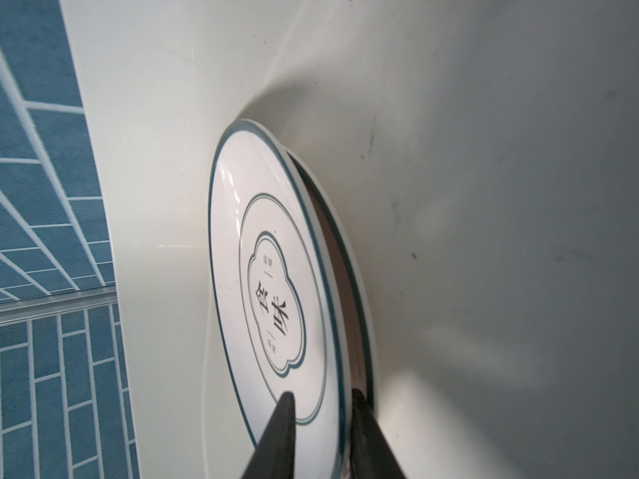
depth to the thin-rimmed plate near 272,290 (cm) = 14.4
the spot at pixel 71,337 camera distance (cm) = 52.4
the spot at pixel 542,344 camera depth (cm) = 6.1
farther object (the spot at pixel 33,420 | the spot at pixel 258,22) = spot at pixel 33,420
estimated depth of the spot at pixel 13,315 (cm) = 48.3
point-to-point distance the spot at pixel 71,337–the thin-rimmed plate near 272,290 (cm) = 62.1
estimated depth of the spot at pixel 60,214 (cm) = 30.3
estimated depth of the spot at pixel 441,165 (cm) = 7.5
